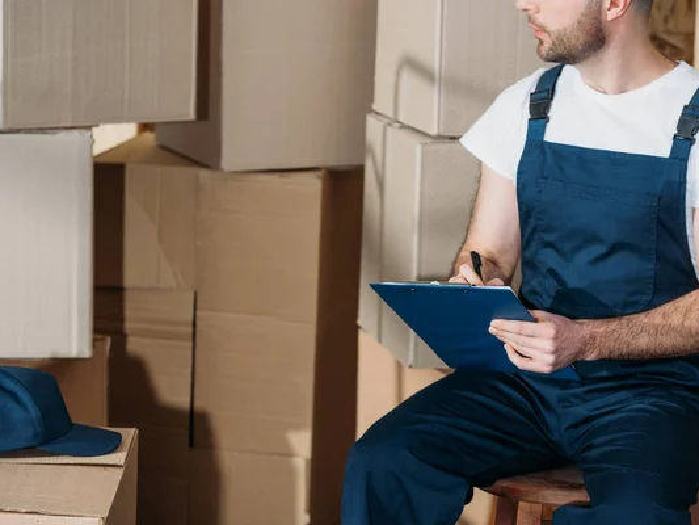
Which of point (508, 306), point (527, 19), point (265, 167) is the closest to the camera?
point (508, 306)

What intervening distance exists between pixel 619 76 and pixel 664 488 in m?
0.65

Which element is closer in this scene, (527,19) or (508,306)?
(508,306)

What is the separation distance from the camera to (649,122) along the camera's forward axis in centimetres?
268

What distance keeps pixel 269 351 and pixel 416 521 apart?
1227mm

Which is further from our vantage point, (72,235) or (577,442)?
(72,235)

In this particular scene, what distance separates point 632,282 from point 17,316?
3.55 ft

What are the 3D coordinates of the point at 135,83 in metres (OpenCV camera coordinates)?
(-0.36, -0.30, 3.18)

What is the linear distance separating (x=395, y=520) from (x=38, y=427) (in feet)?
1.91

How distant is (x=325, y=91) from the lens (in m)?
3.63

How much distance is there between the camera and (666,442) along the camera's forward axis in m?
2.48

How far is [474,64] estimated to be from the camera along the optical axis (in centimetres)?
308

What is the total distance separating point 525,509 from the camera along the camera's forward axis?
2757mm

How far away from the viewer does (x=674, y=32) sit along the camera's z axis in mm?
3229

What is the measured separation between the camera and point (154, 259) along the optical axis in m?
3.82

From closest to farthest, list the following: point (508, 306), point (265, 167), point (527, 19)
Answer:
point (508, 306) < point (527, 19) < point (265, 167)

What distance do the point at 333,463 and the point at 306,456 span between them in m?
0.23

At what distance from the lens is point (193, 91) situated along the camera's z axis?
326 cm

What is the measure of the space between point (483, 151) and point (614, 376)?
443mm

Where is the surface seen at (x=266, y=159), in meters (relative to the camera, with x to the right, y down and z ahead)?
(-0.16, -0.20, 3.62)

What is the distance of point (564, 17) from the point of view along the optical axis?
2.72 m

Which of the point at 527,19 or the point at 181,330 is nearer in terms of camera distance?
the point at 527,19

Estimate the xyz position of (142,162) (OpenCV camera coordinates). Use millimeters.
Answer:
(-421, -204, 3845)
